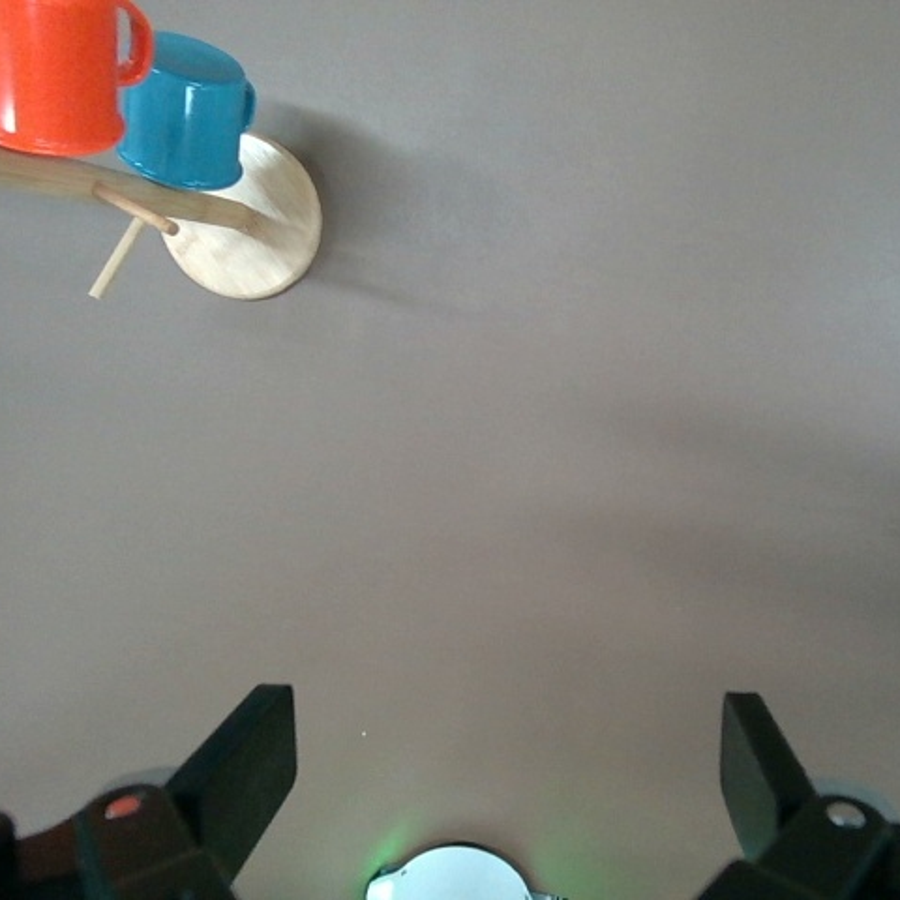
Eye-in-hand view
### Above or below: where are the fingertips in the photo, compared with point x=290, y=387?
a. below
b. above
a

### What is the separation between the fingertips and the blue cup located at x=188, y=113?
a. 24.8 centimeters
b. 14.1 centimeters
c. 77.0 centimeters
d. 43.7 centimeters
d

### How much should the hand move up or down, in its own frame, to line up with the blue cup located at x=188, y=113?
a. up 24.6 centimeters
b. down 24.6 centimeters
a

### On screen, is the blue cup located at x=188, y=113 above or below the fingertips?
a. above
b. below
a

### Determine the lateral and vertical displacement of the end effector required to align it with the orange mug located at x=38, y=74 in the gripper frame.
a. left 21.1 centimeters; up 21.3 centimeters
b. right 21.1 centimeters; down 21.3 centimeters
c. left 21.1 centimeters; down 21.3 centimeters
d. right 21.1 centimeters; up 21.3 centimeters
a

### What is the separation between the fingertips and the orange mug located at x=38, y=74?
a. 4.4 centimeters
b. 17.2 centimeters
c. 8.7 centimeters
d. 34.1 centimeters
d

